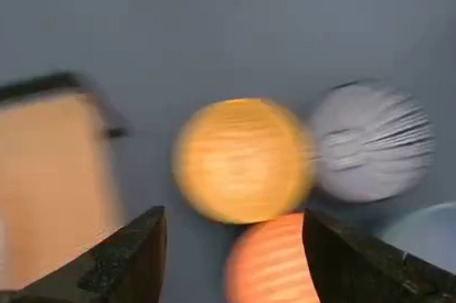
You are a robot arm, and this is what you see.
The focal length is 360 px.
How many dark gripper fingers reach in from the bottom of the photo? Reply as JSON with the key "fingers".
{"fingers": 2}
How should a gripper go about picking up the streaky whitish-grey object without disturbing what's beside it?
Grip it gently by its outer edge on a side clear of its neighbours, then lift it straight up.
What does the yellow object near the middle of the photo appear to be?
It appears to be a round, shallow bowl or dish, though it is blurry.
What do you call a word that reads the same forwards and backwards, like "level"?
A palindrome
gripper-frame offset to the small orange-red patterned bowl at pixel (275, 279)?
Right 5.7 cm / down 16.4 cm / forward 17.7 cm
